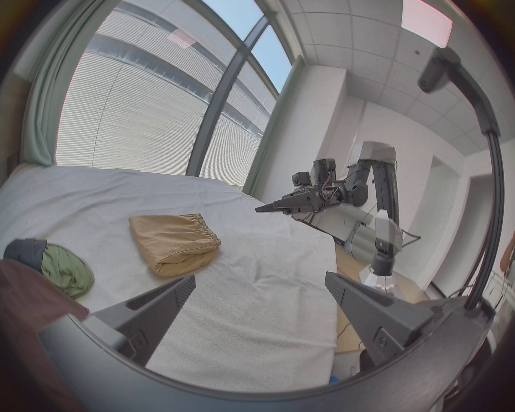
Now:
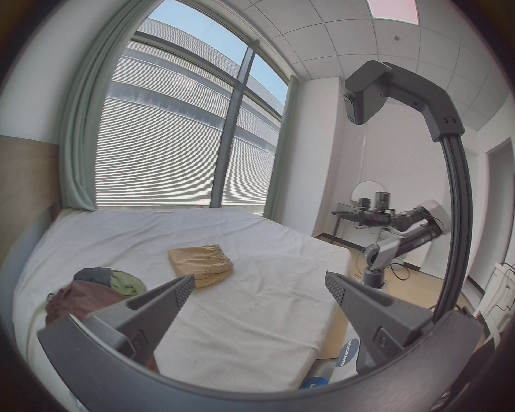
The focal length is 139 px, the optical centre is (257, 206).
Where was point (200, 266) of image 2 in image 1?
[176, 242]
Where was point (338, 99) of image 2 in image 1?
[340, 92]
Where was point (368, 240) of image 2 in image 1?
[342, 231]
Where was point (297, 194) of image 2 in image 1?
[281, 175]
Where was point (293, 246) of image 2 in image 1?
[282, 226]
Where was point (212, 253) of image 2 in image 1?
[192, 225]
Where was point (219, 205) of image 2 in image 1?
[196, 174]
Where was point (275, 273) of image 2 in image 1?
[271, 256]
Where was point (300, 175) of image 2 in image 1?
[287, 156]
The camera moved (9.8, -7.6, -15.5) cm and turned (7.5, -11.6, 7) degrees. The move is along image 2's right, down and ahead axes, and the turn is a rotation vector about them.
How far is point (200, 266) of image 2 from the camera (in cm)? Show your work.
Same point in image 1: (176, 242)
Lens distortion: too large to triangulate
Depth ≈ 50.0 cm
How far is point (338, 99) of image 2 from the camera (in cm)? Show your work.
Same point in image 1: (340, 92)
Lens distortion: too large to triangulate
Depth ≈ 179.8 cm
